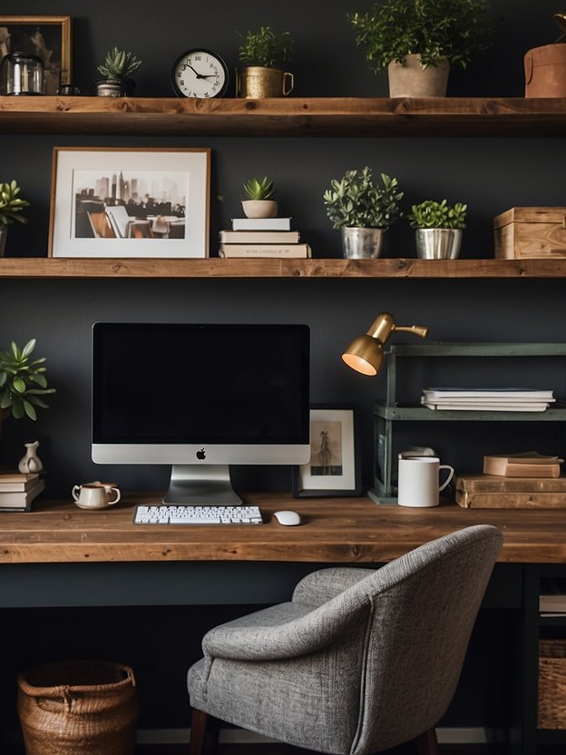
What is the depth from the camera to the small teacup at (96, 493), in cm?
254.5
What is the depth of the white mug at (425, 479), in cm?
254.5
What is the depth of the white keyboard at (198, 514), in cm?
236.3
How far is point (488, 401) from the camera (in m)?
2.57
